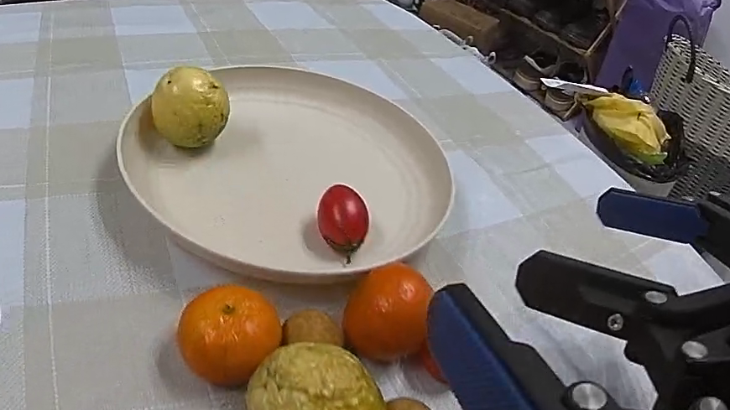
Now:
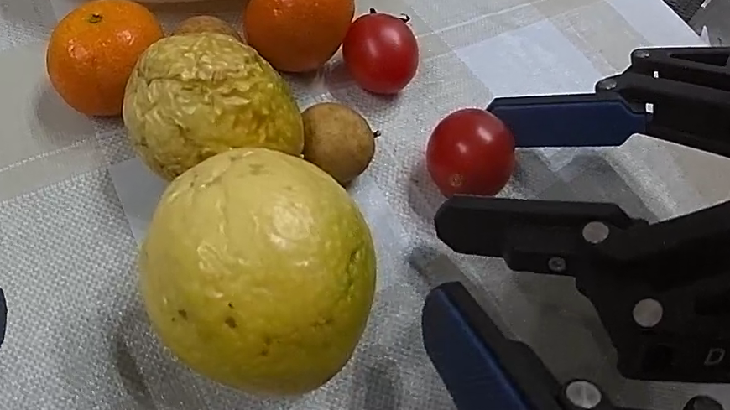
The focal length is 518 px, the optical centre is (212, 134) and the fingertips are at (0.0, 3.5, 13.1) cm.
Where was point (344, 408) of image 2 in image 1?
out of view
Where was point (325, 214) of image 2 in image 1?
out of view
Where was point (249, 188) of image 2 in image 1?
out of view
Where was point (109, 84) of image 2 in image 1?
[233, 366]
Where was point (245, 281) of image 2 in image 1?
out of view
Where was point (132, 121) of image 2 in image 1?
out of view
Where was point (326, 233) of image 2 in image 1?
out of view
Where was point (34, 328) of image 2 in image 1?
out of view
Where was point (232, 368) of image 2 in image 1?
out of view
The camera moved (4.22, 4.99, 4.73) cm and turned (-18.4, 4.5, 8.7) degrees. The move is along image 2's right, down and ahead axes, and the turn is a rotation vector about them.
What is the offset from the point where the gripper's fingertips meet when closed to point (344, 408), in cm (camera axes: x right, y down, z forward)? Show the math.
In image 1: out of view, so can't triangulate
Depth: about 14.1 cm
Right of the camera: about 4.1 cm
Down from the camera: about 8.5 cm
From the fingertips = (right, down, depth) - fingertips = (4.1, 8.5, 14.1) - (0.0, 3.5, 13.1) = (4.1, 5.0, 1.0) cm
Between the fingers? no
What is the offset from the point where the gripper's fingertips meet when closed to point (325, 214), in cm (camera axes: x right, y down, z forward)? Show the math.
In image 1: out of view, so can't triangulate
Depth: about 11.9 cm
Right of the camera = (x - centre x) * depth / focal length = (325 - 212) * 11.9 / 518 = 2.6 cm
Down from the camera = (y - centre y) * depth / focal length = (214 - 134) * 11.9 / 518 = 1.8 cm
From the fingertips = (right, down, depth) - fingertips = (2.6, 1.8, 11.9) - (0.0, 3.5, 13.1) = (2.6, -1.7, -1.2) cm
Between the fingers? no
